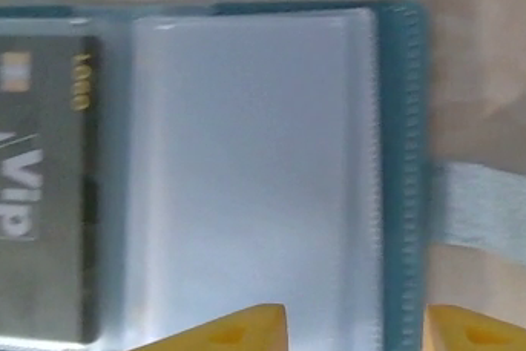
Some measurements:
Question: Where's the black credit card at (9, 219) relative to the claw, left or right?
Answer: Left

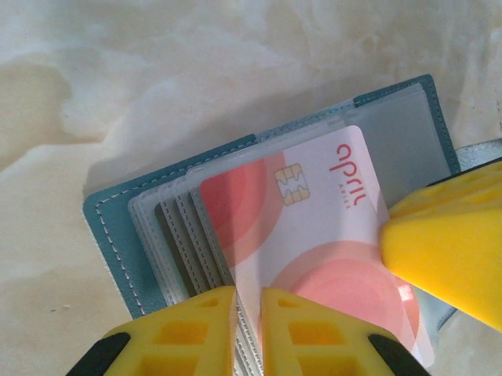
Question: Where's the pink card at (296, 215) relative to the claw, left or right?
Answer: Right

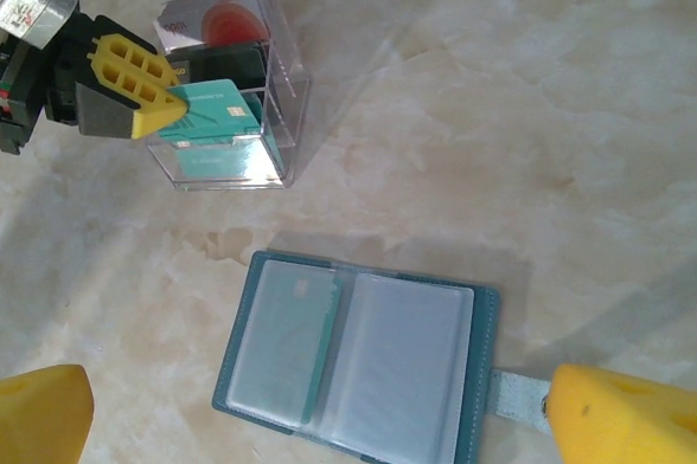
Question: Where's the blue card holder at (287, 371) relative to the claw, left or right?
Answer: Left

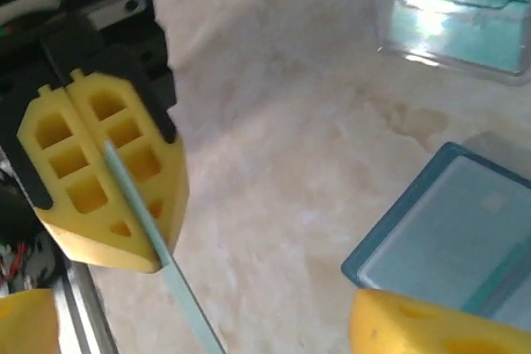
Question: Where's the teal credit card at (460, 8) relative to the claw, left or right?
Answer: Right

